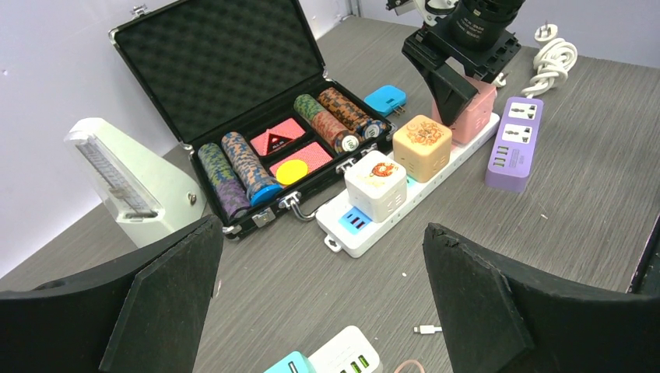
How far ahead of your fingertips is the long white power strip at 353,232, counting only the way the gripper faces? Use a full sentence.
Ignoring sideways offset, the long white power strip at 353,232 is ahead of the fingertips along the gripper's axis by 0.145 m.
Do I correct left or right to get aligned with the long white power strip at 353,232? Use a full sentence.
In the photo, the long white power strip at 353,232 is found to the right of the gripper.
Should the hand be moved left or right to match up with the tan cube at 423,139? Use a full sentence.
Relative to the end effector, the tan cube at 423,139 falls on the right.
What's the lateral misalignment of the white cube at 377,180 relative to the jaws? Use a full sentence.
The sideways correction needed to align the end effector with the white cube at 377,180 is 0.058 m to the right.
